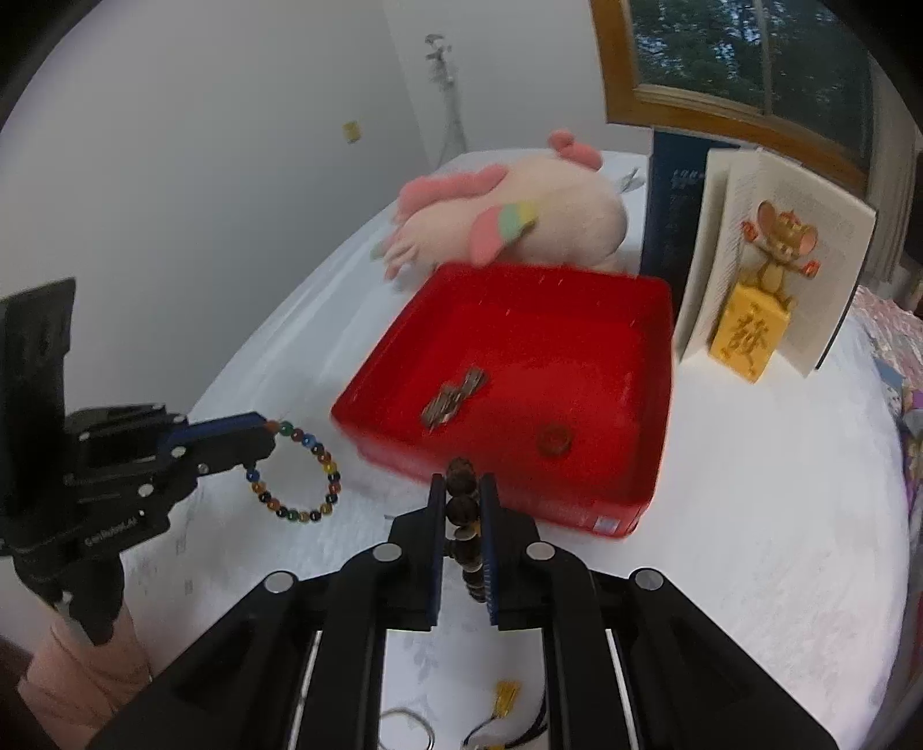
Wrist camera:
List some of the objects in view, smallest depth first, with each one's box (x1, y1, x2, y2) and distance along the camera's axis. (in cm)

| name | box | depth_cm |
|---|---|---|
| dark blue book | [640, 131, 737, 323] | 21.2 |
| red plastic box | [332, 264, 671, 537] | 30.2 |
| metal hair clip | [421, 367, 487, 430] | 32.9 |
| pink plush toy | [377, 130, 627, 279] | 33.0 |

